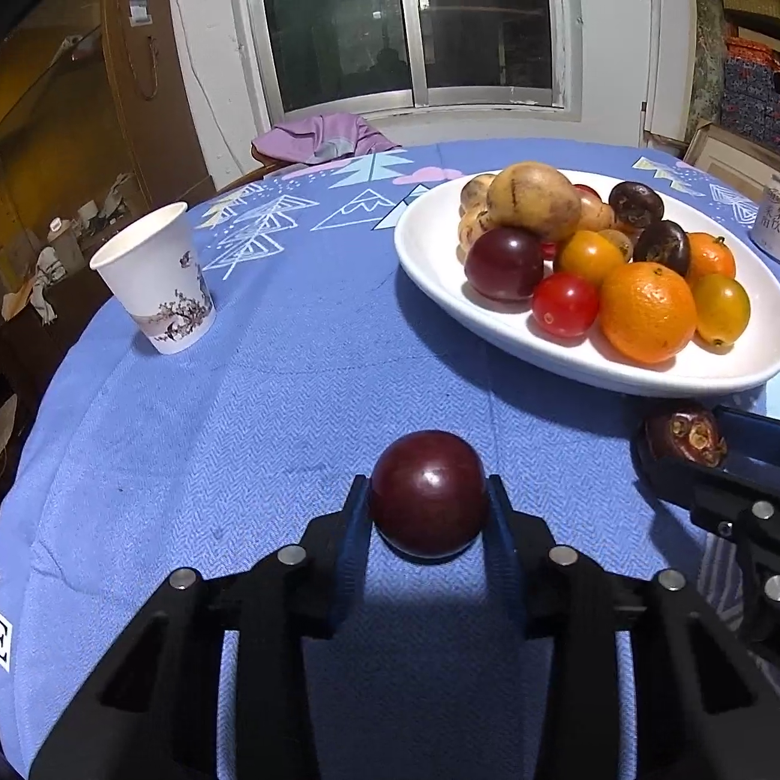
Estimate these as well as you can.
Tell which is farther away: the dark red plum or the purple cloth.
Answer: Looks like the purple cloth.
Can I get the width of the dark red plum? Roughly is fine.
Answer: Around 0.03 m, I'd say.
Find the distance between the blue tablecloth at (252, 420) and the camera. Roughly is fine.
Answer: Roughly 0.16 m.
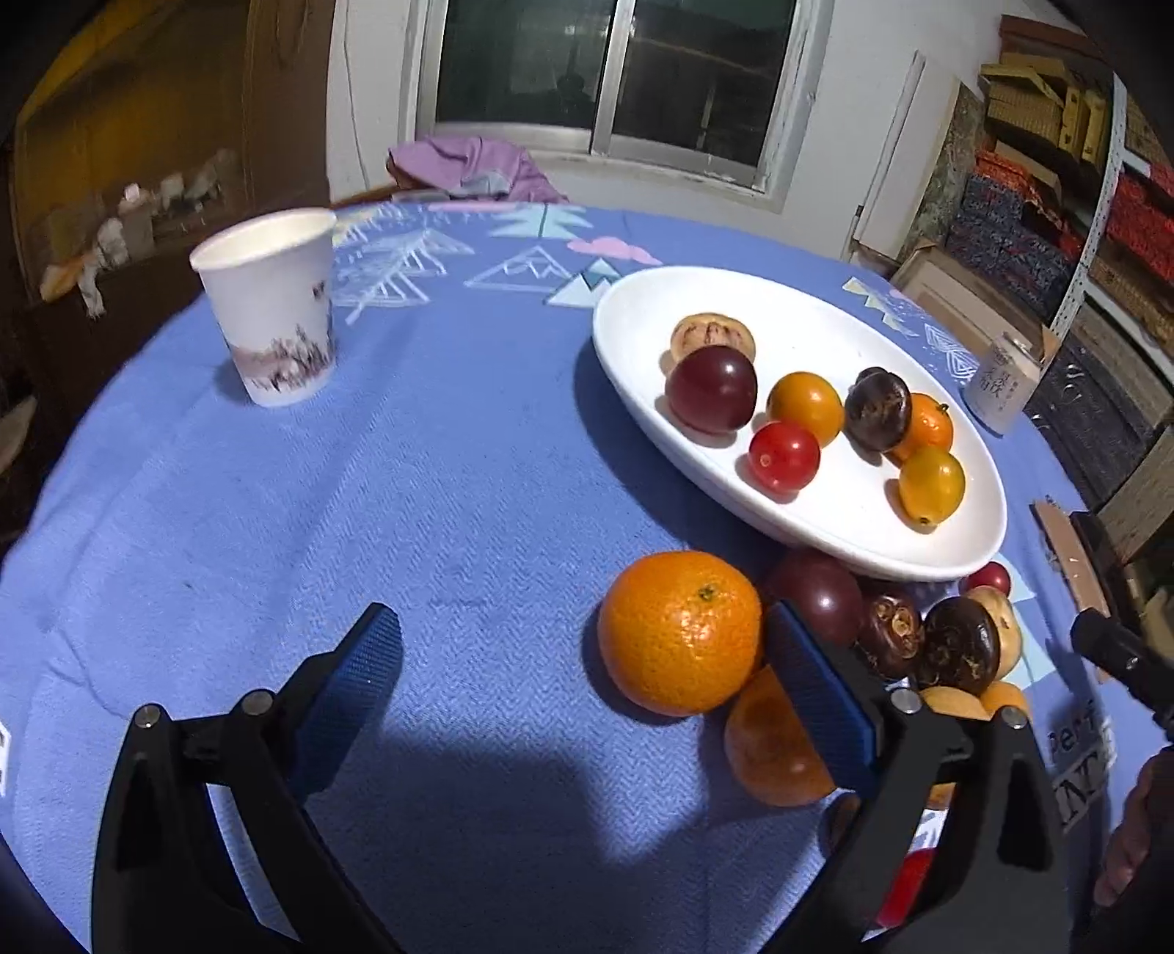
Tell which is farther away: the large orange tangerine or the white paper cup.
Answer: Looks like the white paper cup.
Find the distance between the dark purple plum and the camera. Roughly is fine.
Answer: Roughly 0.17 m.
